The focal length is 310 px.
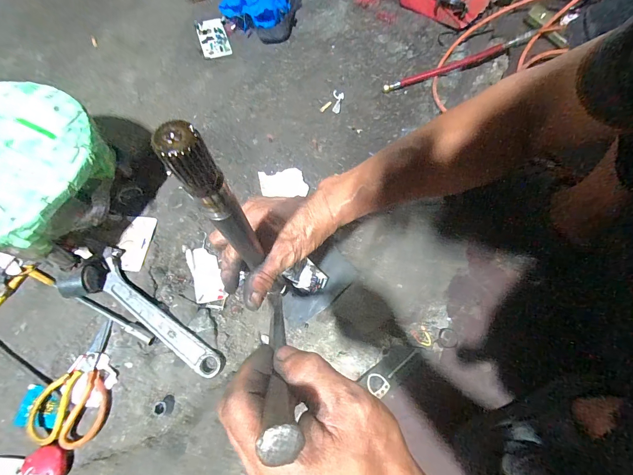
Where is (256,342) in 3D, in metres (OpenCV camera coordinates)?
(-0.101, 0.178, 0.521)

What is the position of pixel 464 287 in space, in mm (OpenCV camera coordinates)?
(236, 79, 491)

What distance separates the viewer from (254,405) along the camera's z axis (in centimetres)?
15.7

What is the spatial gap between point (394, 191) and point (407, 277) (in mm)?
226

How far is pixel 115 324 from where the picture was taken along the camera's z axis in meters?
0.52

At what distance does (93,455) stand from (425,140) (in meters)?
0.61

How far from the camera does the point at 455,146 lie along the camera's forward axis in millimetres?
279

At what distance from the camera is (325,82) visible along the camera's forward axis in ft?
2.48

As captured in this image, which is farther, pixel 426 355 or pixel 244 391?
pixel 426 355

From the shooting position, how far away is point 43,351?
0.51 metres

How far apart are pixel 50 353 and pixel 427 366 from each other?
0.61 metres

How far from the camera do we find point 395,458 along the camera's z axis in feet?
0.52

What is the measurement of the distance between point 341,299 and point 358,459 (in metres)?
0.35

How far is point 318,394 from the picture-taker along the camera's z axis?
0.16 metres

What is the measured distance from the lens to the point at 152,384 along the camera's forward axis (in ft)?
1.59

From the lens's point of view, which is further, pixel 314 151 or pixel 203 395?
pixel 314 151

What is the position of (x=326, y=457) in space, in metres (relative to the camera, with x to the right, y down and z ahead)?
(0.005, 0.102, 0.143)

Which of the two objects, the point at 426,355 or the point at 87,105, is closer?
the point at 426,355

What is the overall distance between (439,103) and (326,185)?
0.49 m

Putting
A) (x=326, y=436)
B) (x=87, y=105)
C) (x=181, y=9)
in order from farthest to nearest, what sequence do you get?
(x=181, y=9), (x=87, y=105), (x=326, y=436)

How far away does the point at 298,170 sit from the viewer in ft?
2.10

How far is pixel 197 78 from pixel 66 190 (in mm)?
456

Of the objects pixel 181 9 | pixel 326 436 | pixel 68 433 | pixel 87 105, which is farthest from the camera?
pixel 181 9
